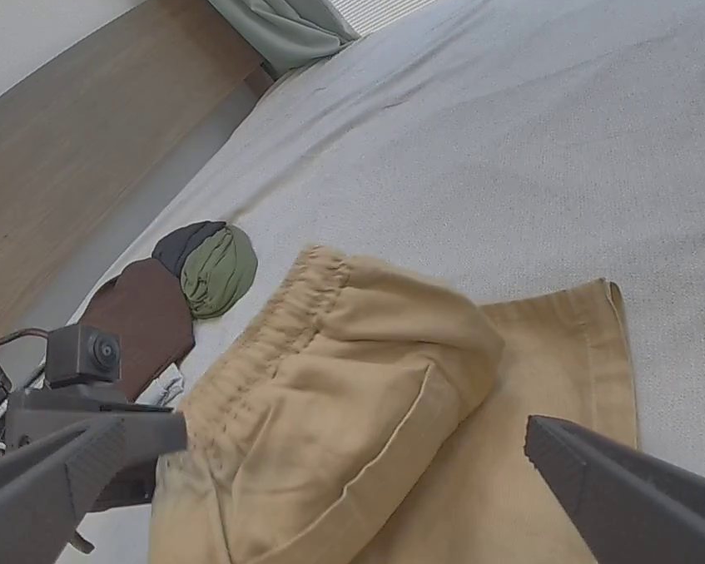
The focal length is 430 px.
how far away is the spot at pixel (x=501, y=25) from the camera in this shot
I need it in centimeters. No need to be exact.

60 cm

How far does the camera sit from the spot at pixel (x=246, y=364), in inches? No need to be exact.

8 in

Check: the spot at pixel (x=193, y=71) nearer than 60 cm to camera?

no

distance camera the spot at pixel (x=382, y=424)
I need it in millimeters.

179 mm

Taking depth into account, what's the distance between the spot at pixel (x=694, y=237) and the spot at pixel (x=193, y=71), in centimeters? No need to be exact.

129 cm

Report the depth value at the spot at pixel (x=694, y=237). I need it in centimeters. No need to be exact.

22 cm

